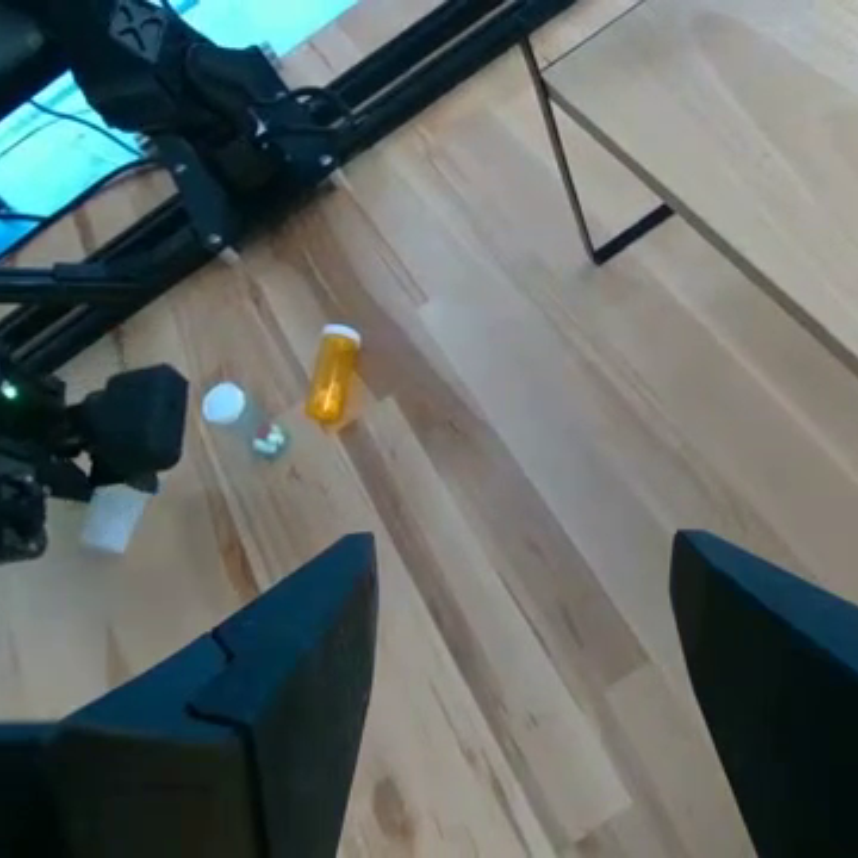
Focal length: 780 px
Could you estimate how far the yellow-filled bottle is from the gripper's fingertips in each direction? Please give signed x, y, z in millimetres, where the axes are x right, y down, z forward. -92, -80, 402
